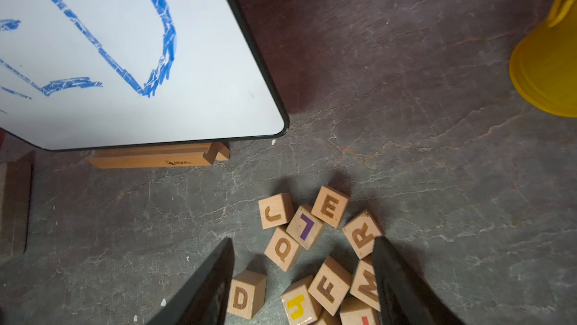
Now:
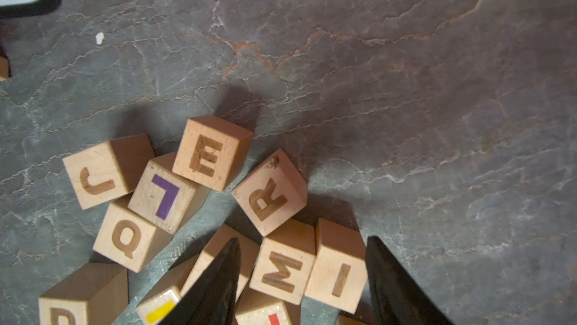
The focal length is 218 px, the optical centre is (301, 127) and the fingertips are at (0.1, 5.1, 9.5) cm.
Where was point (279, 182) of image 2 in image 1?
[370, 225]
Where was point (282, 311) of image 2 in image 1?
[370, 315]
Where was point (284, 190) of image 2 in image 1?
[373, 231]
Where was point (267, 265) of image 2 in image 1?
[361, 279]
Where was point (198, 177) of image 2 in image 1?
[324, 218]
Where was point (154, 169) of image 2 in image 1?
[302, 211]
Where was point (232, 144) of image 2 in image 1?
[344, 201]
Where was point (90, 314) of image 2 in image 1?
[255, 295]
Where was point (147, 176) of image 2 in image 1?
[298, 214]
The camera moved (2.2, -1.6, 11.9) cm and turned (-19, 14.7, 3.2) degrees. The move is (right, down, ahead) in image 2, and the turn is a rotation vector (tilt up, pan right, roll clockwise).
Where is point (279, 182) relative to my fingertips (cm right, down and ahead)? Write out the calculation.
In image 1: (370, 225)
Lens distortion: small, but non-square pixels can throw off triangulation
Depth by eye ≈ 11.7 cm
Right of the camera ≈ -1.1 cm
Down from the camera ≈ 2.7 cm
Offset = (right, down, depth) - fingertips = (-1.1, 2.7, 11.7) - (0.1, 5.1, 9.5) = (-1.2, -2.4, 2.2) cm
Between the fingers? no
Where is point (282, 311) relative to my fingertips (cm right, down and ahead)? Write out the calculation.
In image 1: (370, 315)
Lens distortion: small
Without the rotation = (370, 315) rotated by (19, -14.7, -3.2) degrees = (311, 207)
Shift in y = 207 - 311 = -104 px
Pixels from centre = 207 - 127 = 80 px
Depth = (focal length × move down - pixels from centre × move ahead) / shift = (218 × (-1.6) - 80 × 11.9) / (-104) = (-348.8 - 952) / (-104) = -1300.8 / (-104) = 12.5 cm
Right of the camera ≈ -1.1 cm
Down from the camera ≈ 9.8 cm
Offset = (right, down, depth) - fingertips = (-1.1, 9.8, 12.5) - (0.1, 5.1, 9.5) = (-1.2, 4.7, 3.0) cm
Between the fingers? no
